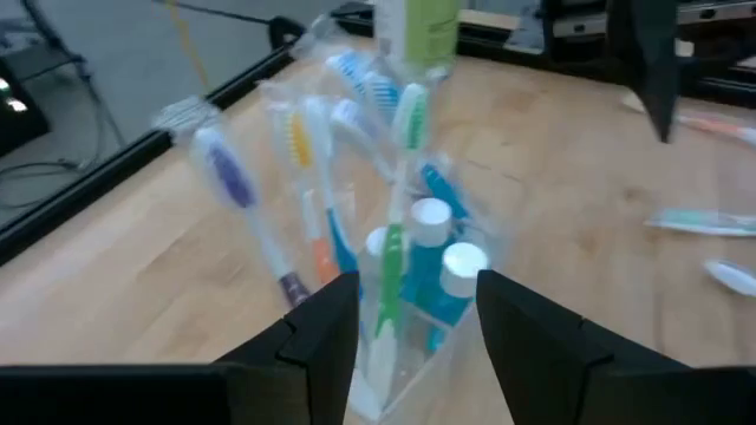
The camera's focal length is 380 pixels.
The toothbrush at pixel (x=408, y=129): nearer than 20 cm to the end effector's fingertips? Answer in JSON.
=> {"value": true}
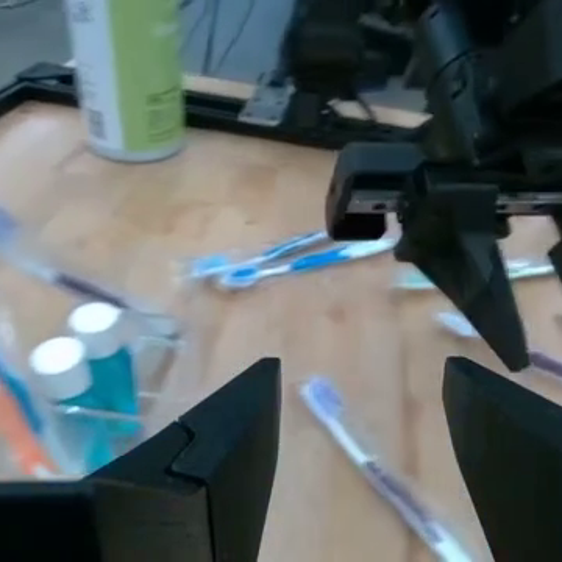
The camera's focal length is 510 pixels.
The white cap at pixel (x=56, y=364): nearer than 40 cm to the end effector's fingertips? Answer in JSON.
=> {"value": true}
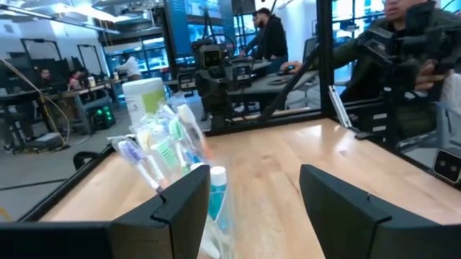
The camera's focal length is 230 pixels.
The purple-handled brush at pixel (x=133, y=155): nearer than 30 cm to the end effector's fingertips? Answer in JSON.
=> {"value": true}
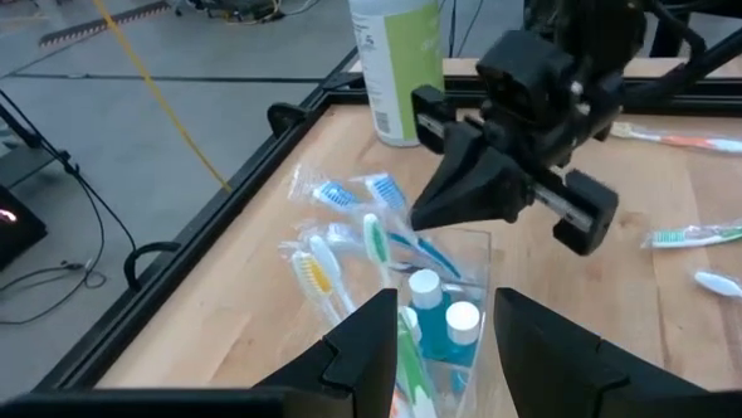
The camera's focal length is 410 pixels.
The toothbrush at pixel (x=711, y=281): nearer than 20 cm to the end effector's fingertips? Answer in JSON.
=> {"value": false}
